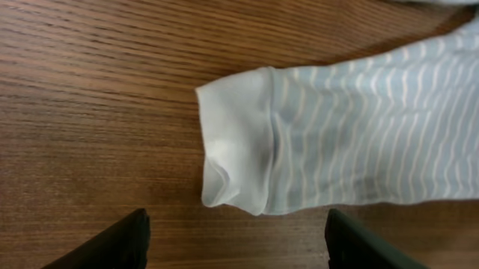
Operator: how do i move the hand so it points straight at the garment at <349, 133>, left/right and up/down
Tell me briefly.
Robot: 6.6 centimeters right and 1.0 centimeters up to line up with the garment at <349, 133>.
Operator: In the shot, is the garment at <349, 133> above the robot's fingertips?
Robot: Yes.
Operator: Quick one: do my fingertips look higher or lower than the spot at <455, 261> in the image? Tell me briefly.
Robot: In the image, the fingertips appear higher than the spot at <455, 261>.
